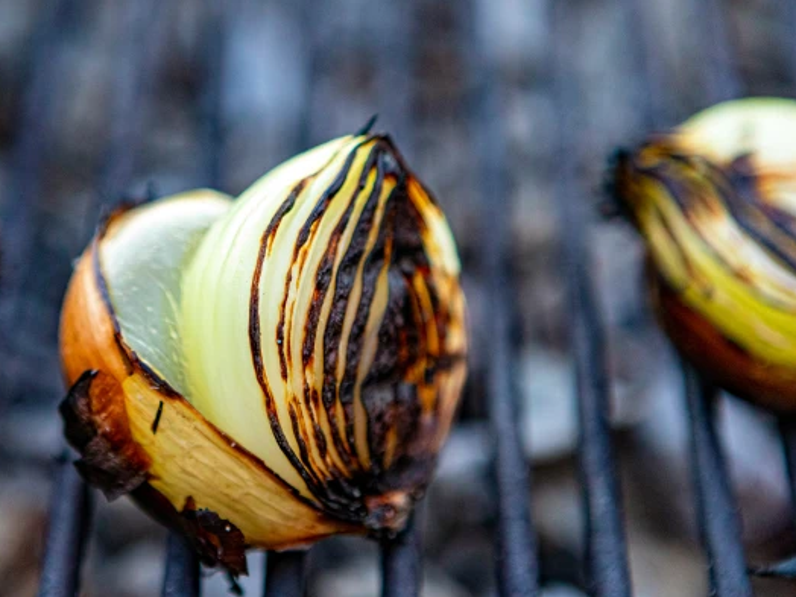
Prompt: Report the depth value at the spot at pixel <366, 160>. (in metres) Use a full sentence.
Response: Looking through the camera, the spot at pixel <366, 160> is about 0.273 metres away.

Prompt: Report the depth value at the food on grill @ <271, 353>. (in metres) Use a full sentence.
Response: Looking through the camera, the food on grill @ <271, 353> is about 0.266 metres away.

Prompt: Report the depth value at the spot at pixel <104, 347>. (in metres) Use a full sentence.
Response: Looking through the camera, the spot at pixel <104, 347> is about 0.270 metres away.

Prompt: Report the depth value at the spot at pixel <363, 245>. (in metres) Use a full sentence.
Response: Looking through the camera, the spot at pixel <363, 245> is about 0.276 metres away.

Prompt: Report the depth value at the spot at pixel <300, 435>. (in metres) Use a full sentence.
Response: Looking through the camera, the spot at pixel <300, 435> is about 0.266 metres away.

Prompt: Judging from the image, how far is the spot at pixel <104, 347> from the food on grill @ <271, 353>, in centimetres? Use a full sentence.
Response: The food on grill @ <271, 353> lies at a distance from the spot at pixel <104, 347> of about 2.8 centimetres.

